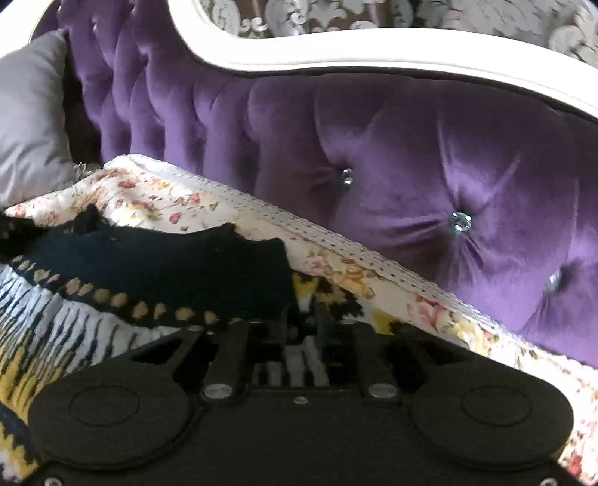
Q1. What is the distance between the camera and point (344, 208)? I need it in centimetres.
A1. 21.1 centimetres

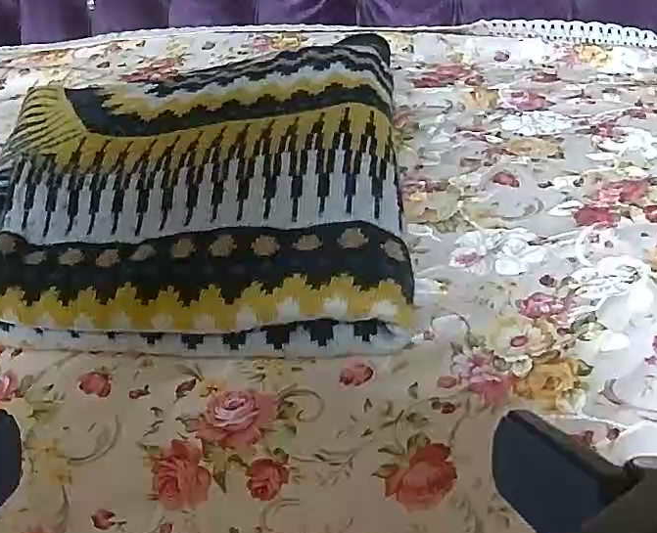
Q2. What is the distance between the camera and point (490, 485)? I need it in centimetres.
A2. 22.5 centimetres

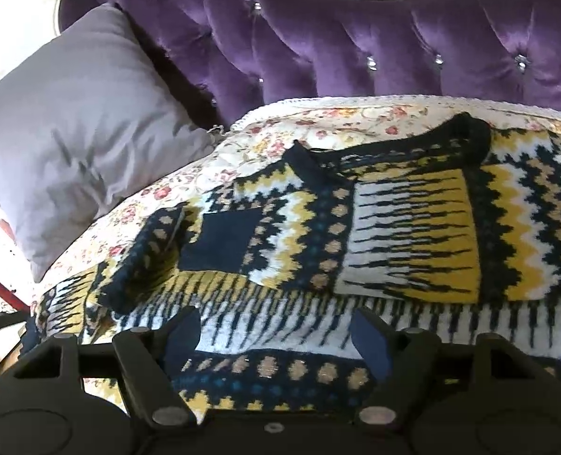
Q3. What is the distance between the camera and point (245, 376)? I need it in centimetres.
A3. 18.2 centimetres

